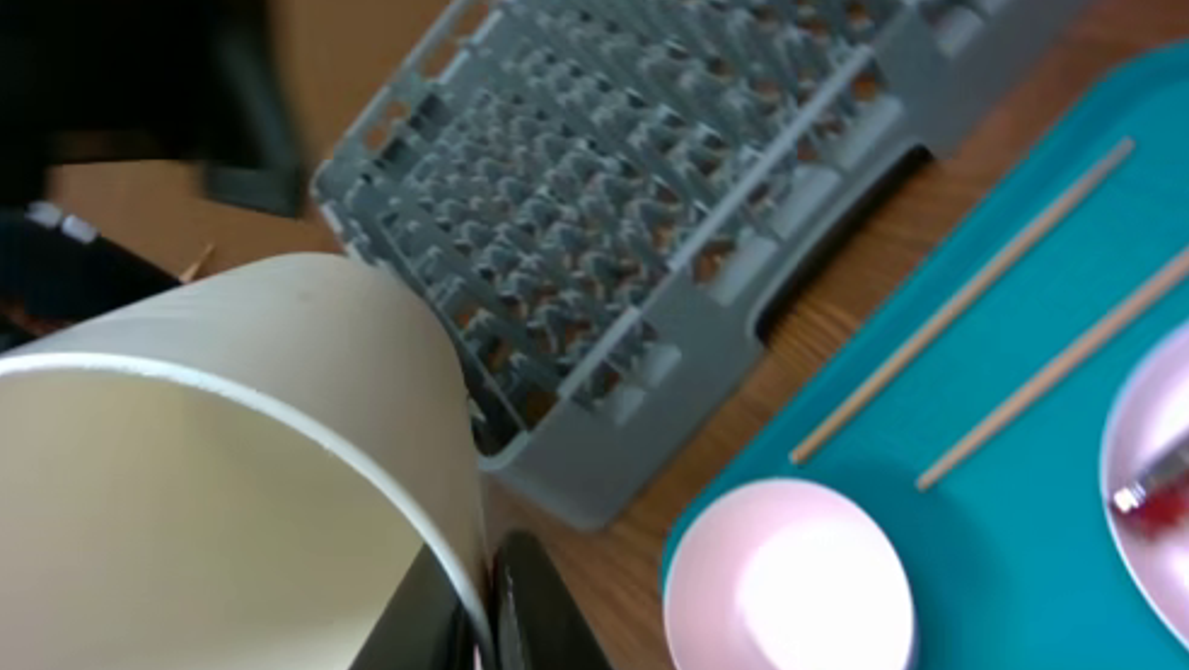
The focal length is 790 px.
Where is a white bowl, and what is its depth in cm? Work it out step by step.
Position in the image: (791, 625)
Opposite edges: (663, 599), (912, 599)
Size in pixels = 912 − 663 = 249 px
Physical size ≈ 11.7 cm
Depth = focal length × physical size / size in pixels = 790 × 11.7 / 249 = 37.1 cm
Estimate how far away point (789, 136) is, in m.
0.422
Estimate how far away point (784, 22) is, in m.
0.586
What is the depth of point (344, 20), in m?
0.881
